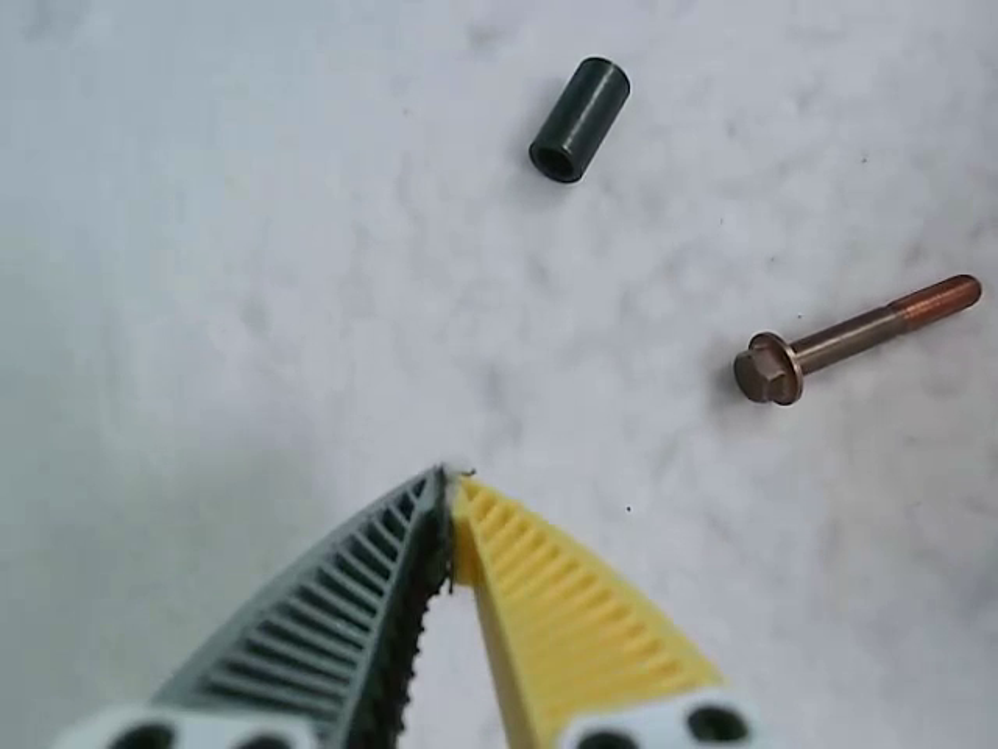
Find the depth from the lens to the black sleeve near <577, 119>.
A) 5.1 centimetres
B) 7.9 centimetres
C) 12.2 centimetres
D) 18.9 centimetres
D

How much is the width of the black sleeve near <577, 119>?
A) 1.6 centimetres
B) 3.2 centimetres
A

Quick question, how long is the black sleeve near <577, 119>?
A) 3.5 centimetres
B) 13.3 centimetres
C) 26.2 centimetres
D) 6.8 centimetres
A

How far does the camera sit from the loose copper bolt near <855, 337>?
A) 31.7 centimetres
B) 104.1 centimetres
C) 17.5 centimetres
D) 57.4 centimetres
C

